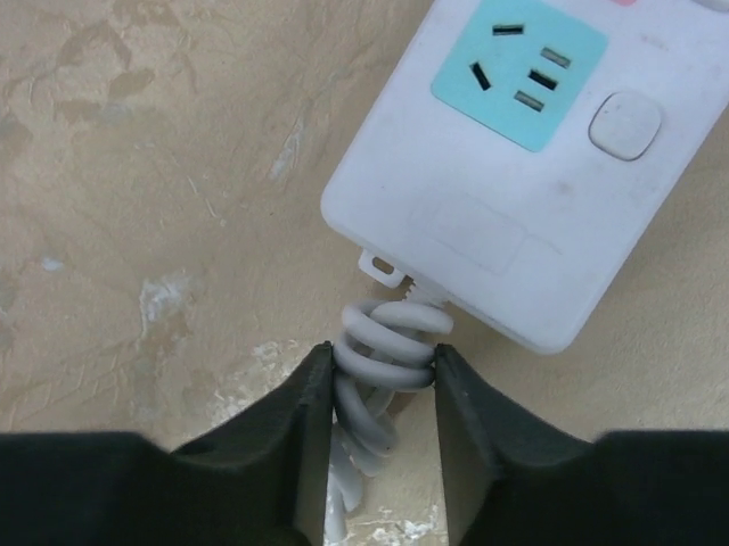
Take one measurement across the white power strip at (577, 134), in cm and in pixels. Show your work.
Actual size ≈ 7.8 cm
Opposite edges: (418, 30), (668, 194)
Size in pixels = √((668 − 418)² + (194 − 30)²) = 299 px
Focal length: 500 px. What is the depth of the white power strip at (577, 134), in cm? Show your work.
Distance = focal length × actual size / size in pixels = 500 × 7.8 / 299 = 13.0 cm
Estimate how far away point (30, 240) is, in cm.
18.7
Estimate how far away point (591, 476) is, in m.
0.036
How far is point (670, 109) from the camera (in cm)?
12.3
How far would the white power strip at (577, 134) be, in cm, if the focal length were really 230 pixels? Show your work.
Distance = focal length × actual size / size in pixels = 230 × 7.8 / 299 = 6.0 cm
